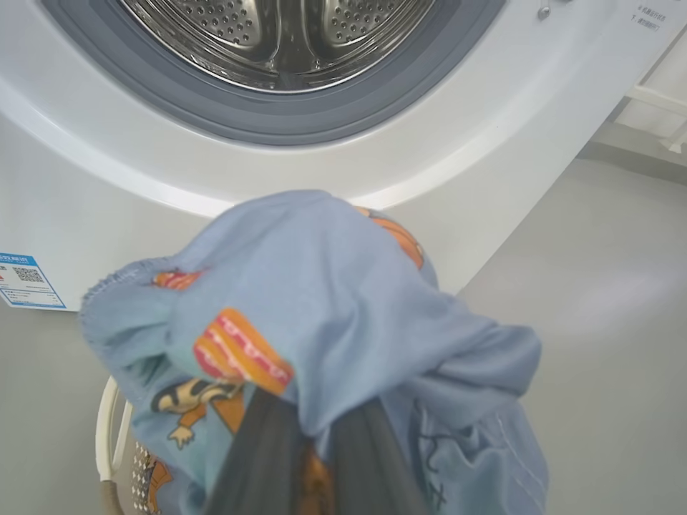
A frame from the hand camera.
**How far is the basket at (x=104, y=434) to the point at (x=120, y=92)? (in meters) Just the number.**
0.251

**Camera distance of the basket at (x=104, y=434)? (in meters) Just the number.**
0.243

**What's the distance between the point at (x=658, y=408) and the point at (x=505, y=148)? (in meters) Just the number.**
0.584

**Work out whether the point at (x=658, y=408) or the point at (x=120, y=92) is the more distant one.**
point at (x=658, y=408)

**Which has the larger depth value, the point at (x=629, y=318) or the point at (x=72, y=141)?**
point at (x=629, y=318)

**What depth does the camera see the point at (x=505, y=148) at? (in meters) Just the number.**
0.299

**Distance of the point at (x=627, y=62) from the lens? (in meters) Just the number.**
0.250

